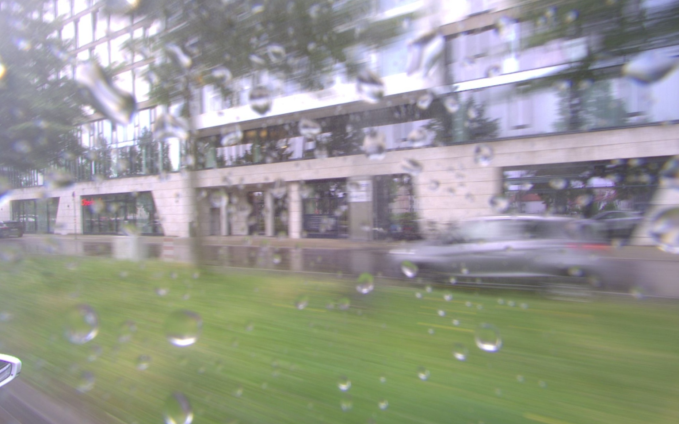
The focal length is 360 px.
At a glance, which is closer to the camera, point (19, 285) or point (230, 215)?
point (19, 285)

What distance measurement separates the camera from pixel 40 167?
35.7 feet

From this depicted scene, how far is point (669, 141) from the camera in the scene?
1376 cm

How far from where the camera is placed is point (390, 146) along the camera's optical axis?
766 inches

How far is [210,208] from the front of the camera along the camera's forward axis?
27.5m

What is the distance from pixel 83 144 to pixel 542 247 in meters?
15.2

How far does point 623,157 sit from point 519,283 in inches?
502

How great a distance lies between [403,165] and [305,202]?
7.13 meters

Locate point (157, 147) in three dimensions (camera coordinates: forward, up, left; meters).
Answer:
(28.33, 4.87, 14.31)

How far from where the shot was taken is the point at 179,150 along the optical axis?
27.2 metres

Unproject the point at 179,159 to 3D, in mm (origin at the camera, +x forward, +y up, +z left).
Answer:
(27674, 3908, 12321)

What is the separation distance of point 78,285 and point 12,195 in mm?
45189

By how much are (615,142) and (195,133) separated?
1586cm

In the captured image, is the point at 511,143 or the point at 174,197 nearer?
the point at 511,143

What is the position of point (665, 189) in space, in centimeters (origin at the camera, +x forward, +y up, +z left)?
(1382, 81, -1251)

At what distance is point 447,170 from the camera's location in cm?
1759

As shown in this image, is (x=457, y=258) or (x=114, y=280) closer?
(x=457, y=258)

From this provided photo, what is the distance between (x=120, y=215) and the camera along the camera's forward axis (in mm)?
31410

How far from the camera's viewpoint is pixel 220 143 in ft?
90.7

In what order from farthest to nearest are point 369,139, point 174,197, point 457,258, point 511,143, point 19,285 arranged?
point 174,197 → point 511,143 → point 19,285 → point 457,258 → point 369,139

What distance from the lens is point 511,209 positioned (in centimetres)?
1650

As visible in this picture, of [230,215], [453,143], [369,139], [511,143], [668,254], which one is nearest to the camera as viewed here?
[369,139]

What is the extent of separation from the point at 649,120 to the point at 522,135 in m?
4.59
